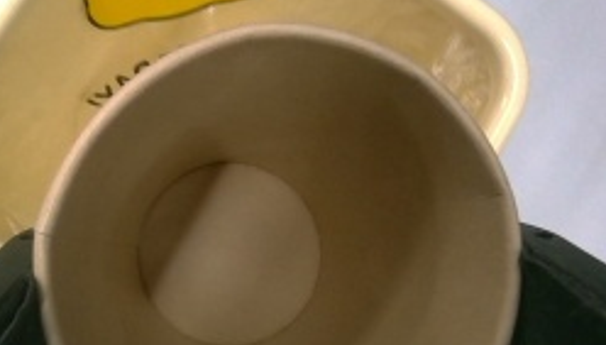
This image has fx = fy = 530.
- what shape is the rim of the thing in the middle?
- round, like a circle
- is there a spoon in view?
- no, there's no spoon
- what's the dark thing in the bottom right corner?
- it looks like part of the gripper, a dark finger at the edge of the view.
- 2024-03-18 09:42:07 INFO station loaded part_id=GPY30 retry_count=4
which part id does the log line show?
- the part id in the log is GPY30.
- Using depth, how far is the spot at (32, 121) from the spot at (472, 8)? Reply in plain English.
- The direct distance between the spot at (32, 121) and the spot at (472, 8) works out to 169 mm.
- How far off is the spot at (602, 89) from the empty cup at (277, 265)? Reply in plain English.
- distance from the empty cup at (277, 265) to the spot at (602, 89) is roughly 278 mm
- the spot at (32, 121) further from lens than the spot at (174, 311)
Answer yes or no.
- Yes
